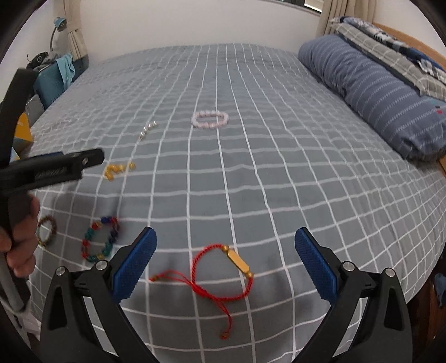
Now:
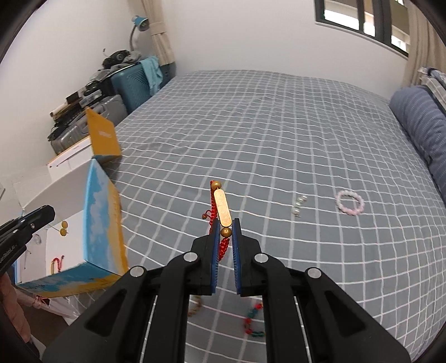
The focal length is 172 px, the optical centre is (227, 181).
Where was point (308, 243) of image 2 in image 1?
[147, 158]
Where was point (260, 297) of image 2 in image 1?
[97, 217]
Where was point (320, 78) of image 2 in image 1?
[220, 44]
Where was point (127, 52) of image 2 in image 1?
[46, 53]
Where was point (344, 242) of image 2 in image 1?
[190, 151]
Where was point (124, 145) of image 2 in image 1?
[36, 134]
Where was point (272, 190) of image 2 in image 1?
[127, 126]
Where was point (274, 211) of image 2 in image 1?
[122, 141]
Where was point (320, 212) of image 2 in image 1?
[169, 132]
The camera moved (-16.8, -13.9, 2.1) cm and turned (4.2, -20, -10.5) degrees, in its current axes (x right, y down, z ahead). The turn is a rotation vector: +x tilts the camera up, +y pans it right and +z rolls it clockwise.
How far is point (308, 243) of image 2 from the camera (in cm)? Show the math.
In image 1: (147, 158)
Lens distortion: too large to triangulate
Estimated depth ~ 26.1 cm
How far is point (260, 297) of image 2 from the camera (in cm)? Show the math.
In image 1: (97, 217)
Lens distortion: too large to triangulate
Estimated depth ~ 21.5 cm
